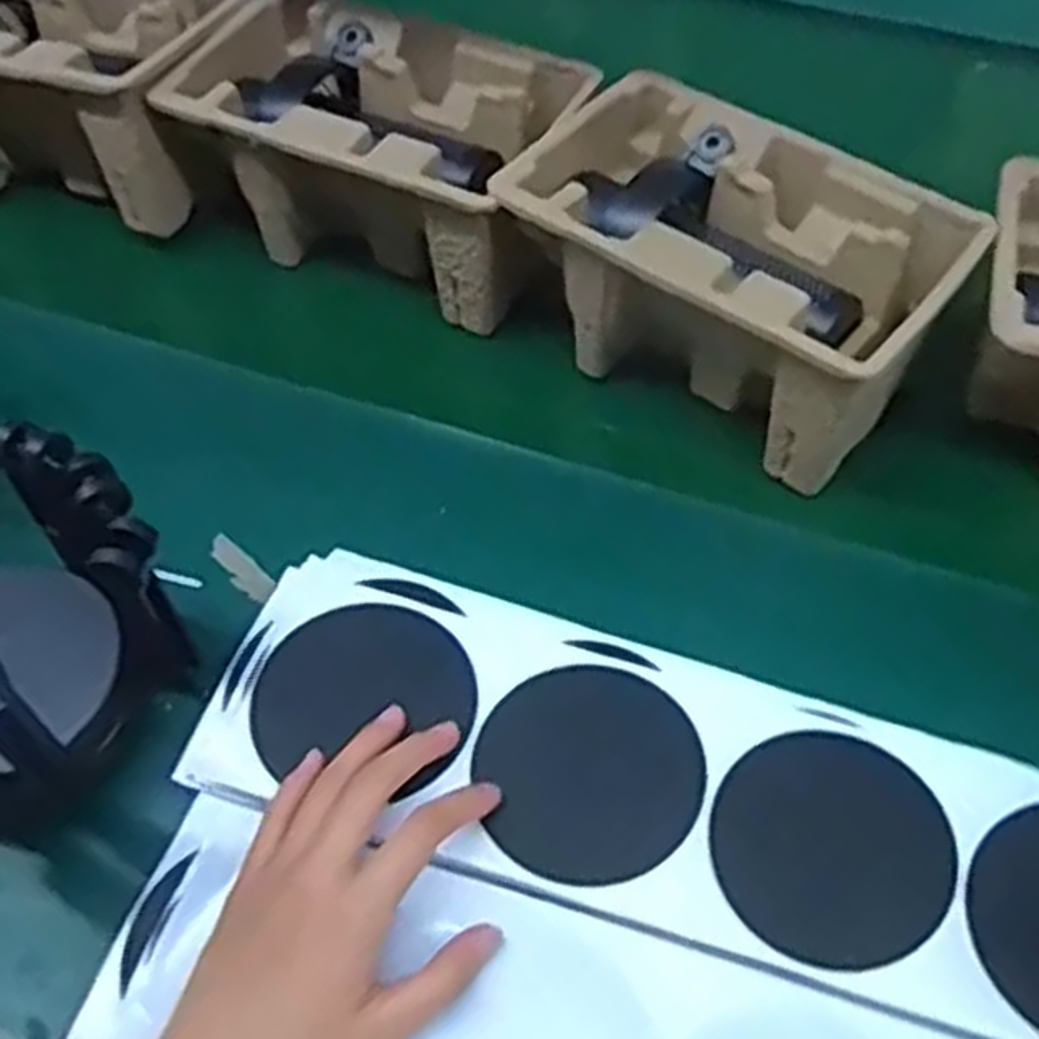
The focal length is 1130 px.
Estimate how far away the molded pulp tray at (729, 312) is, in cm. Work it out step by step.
Endpoints: (506, 165), (901, 382)
Actual size ≈ 24.8 cm
Size in the image = √((901 - 506)² + (382 - 165)²) = 451 px
Distance = focal length × actual size / size in the image = 1130 × 24.8 / 451 = 62.1 cm
